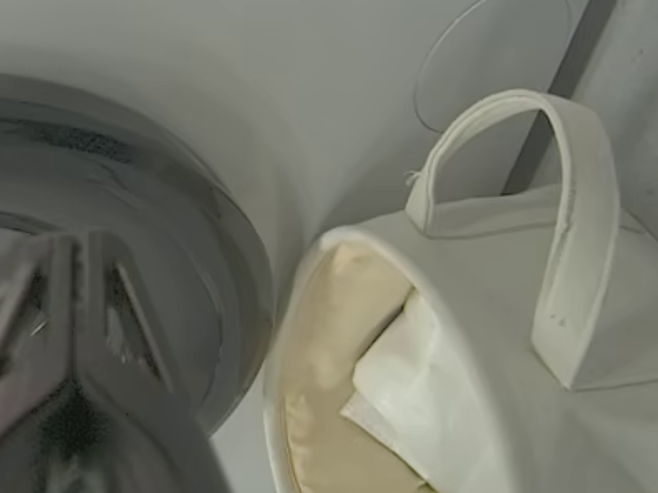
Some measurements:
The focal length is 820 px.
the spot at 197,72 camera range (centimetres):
38.2
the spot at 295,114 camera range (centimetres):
42.3
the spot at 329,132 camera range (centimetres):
44.1
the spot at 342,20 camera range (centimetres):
40.3
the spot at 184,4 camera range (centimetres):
35.7
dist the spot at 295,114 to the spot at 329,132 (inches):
1.0
